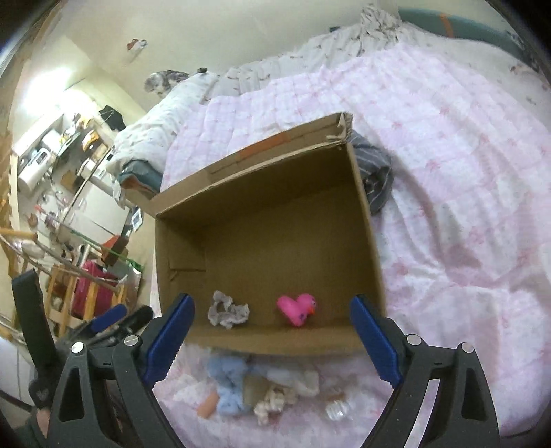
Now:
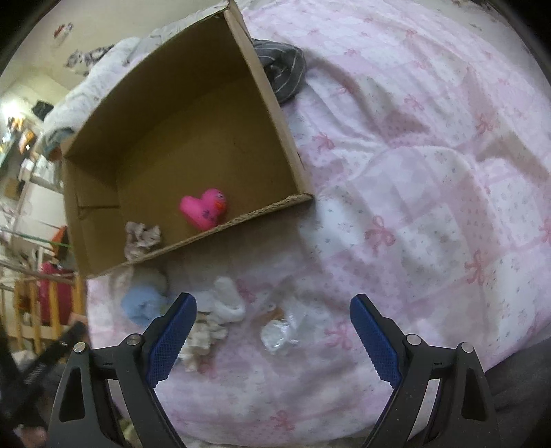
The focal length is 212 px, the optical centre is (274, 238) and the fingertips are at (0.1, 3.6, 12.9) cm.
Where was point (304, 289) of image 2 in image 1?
[363, 383]
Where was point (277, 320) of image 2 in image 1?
[341, 401]
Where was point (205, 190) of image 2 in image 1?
[300, 292]
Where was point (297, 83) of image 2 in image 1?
[385, 198]
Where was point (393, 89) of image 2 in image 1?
[462, 221]
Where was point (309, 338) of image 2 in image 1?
[358, 414]
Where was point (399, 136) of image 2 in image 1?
[458, 268]
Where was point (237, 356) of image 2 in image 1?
[301, 418]
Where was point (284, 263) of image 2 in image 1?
[354, 364]
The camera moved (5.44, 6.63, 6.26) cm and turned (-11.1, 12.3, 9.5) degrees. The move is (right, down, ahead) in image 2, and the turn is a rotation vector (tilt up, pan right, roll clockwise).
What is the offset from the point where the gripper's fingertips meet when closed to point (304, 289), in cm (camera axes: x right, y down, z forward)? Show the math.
In image 1: (363, 383)
Lens distortion: too large to triangulate
Depth ~ 16.2 cm
Right of the camera = (x - centre x) * depth / focal length = (304 - 274) * 16.2 / 212 = 2.3 cm
Down from the camera = (y - centre y) * depth / focal length = (289 - 238) * 16.2 / 212 = 3.9 cm
From the fingertips = (right, down, depth) - fingertips = (2.3, 3.9, 16.2) - (0.1, 3.6, 12.9) = (2.2, 0.3, 3.3) cm
Would the fingertips close on that exact spot? no
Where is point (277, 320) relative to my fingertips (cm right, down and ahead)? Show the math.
In image 1: (341, 401)
Lens distortion: too large to triangulate
Depth ~ 15.9 cm
Right of the camera ~ 0.2 cm
Down from the camera ~ 6.4 cm
From the fingertips = (right, down, depth) - fingertips = (0.2, 6.4, 15.9) - (0.1, 3.6, 12.9) = (0.1, 2.8, 3.0) cm
Would the fingertips close on that exact spot? no
